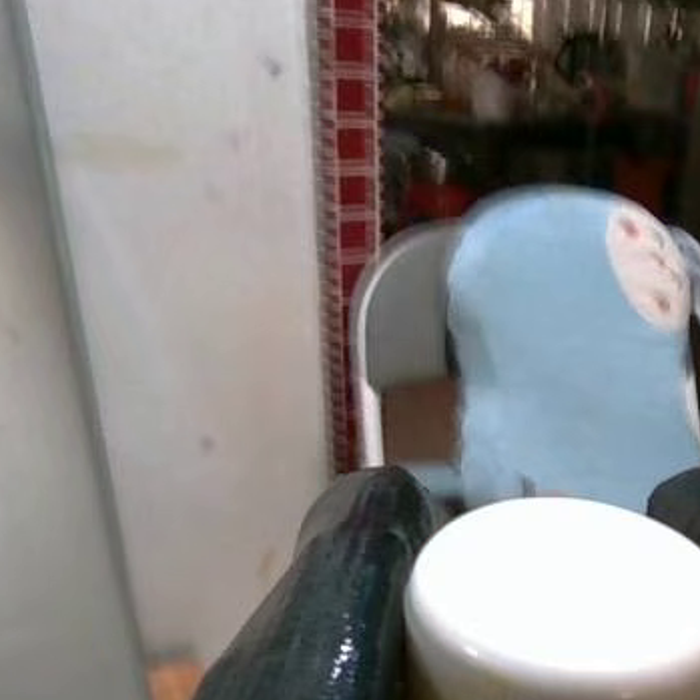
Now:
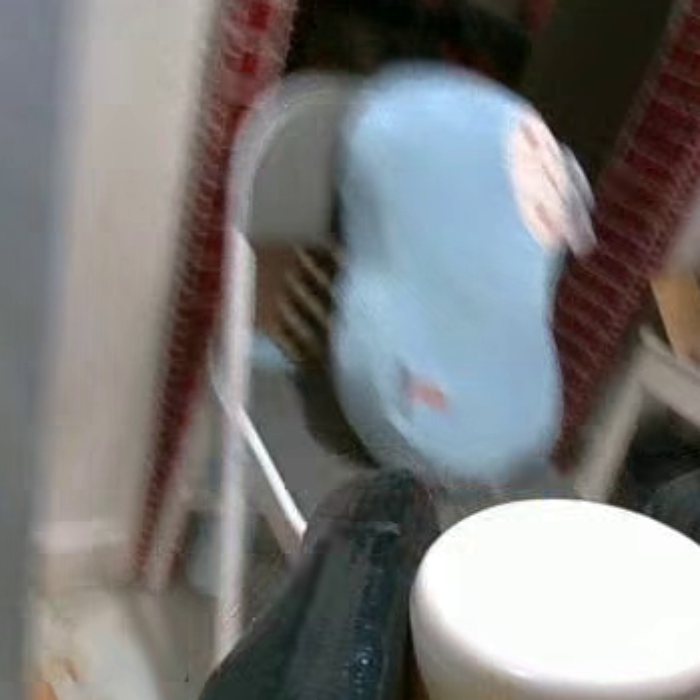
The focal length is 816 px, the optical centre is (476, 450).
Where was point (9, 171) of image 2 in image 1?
[35, 389]
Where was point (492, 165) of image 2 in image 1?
[590, 264]
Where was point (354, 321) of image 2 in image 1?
[470, 442]
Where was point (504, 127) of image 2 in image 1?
[599, 226]
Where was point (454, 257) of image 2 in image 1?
[563, 361]
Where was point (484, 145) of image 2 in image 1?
[579, 248]
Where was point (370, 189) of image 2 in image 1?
[469, 316]
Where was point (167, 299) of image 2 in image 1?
[326, 450]
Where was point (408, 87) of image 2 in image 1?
[495, 214]
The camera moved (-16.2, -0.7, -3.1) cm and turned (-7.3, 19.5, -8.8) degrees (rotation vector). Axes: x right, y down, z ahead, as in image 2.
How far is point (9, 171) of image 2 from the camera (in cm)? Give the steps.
In image 1: (35, 389)
Lens distortion: small
Without the rotation = (35, 389) rotated by (7.3, -19.5, 8.8) degrees = (-416, 129)
Disparity in x = -416 - 9 = -425 px
Pixels from centre = -416 - 476 = -892 px
Depth = (focal length × move right - pixels from centre × move ahead) / disparity = (816 × (-16.2) - (-892) × (-3.1)) / (-425) = (-13219.2 - 2765.2) / (-425) = -15984.4 / (-425) = 37.6 cm
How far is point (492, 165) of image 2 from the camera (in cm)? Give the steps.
In image 1: (590, 264)
Lens distortion: small
Without the rotation = (590, 264) rotated by (7.3, -19.5, 8.8) degrees = (346, 148)
Disparity in x = 346 - 492 = -146 px
Pixels from centre = 346 - 476 = -130 px
Depth = (focal length × move right - pixels from centre × move ahead) / disparity = (816 × (-16.2) - (-130) × (-3.1)) / (-146) = (-13219.2 - 403) / (-146) = -13622.2 / (-146) = 93.3 cm
